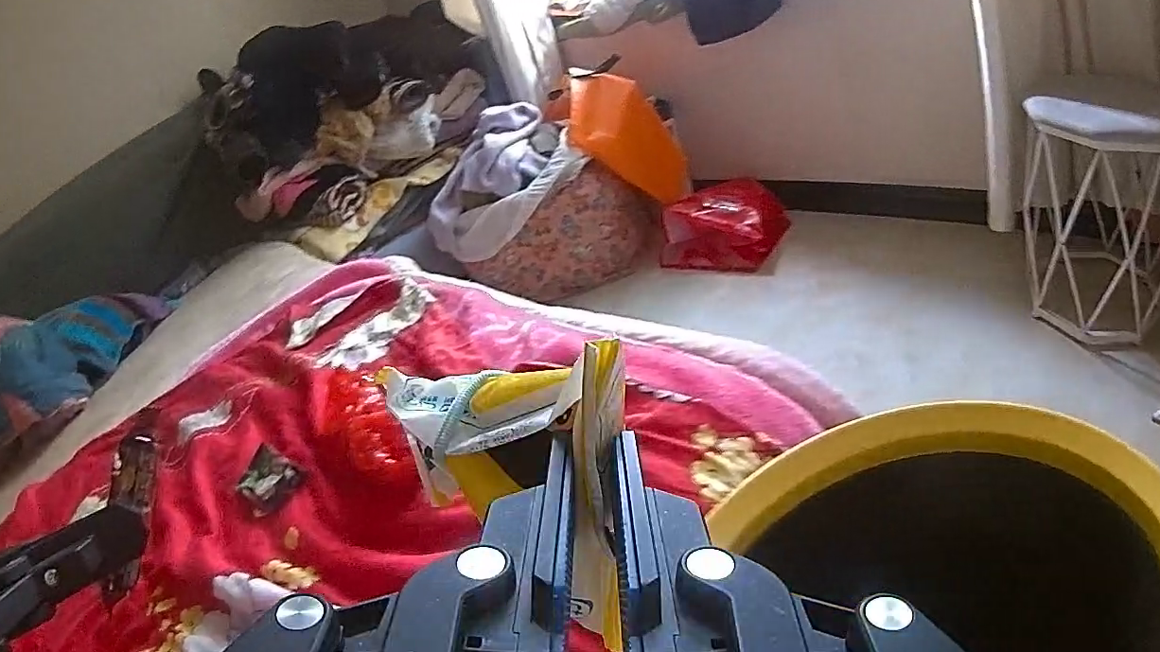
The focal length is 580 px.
* **the red bag located at (721, 225) camera depth (m):** 1.5
* **the red bag located at (721, 225) measured width (m):** 0.4
* **the orange bag located at (626, 135) depth value (m):** 1.6
